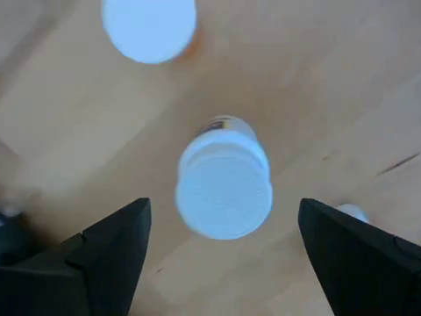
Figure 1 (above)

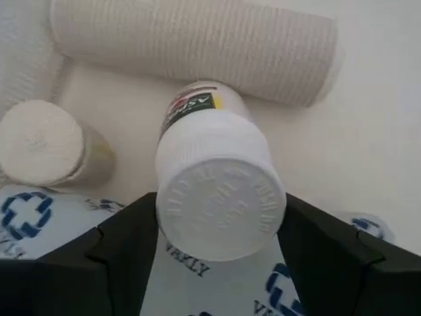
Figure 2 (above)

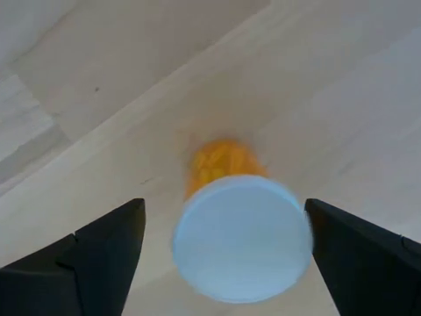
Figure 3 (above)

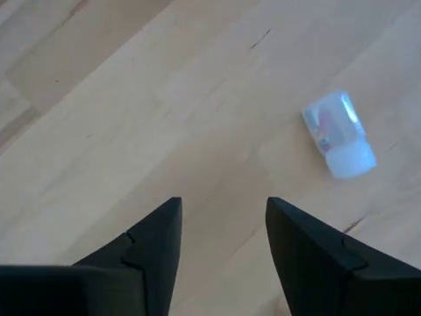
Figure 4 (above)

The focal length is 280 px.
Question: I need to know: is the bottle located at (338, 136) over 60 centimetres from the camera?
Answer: No

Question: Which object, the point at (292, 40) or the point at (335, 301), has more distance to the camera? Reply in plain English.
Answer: Seen from the camera, of the point at (292, 40) and the point at (335, 301) the further one is the point at (292, 40).

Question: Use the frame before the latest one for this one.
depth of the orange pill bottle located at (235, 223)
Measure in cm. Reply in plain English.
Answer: Seen from the camera, the orange pill bottle located at (235, 223) lies at a depth of 9.1 centimetres.

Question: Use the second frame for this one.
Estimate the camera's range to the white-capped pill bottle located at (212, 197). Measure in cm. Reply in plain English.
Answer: Measured from the camera, the white-capped pill bottle located at (212, 197) is 9.3 centimetres away.

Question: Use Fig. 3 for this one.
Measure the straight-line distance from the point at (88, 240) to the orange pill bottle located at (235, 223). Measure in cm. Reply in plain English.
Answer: The distance from the point at (88, 240) to the orange pill bottle located at (235, 223) is 4.4 centimetres.

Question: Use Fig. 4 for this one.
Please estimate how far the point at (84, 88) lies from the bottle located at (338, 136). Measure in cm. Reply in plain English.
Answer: The bottle located at (338, 136) lies at a distance from the point at (84, 88) of about 21.9 centimetres.

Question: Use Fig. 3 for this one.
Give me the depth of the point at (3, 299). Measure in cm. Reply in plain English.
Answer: Along the camera's viewing axis, the point at (3, 299) is 3.7 centimetres out.

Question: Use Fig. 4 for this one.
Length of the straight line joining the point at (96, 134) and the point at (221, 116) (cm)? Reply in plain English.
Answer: The point at (96, 134) and the point at (221, 116) sit about 10.5 centimetres from each other.

